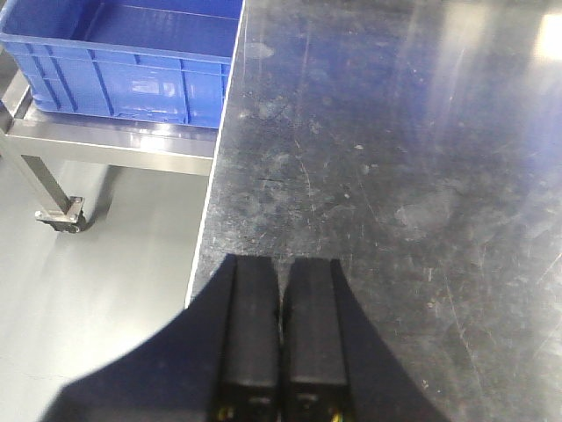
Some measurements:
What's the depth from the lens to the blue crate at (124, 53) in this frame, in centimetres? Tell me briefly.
The depth of the blue crate at (124, 53) is 65.8 cm.
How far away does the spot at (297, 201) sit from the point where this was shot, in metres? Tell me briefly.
The spot at (297, 201) is at a depth of 0.266 m.
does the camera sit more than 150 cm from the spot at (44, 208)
Nope.
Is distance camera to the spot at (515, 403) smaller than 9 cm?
Nope.
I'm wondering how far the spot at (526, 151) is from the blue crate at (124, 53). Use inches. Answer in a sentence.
Measured in 3D, the distance from the blue crate at (124, 53) to the spot at (526, 151) is 22.0 in.
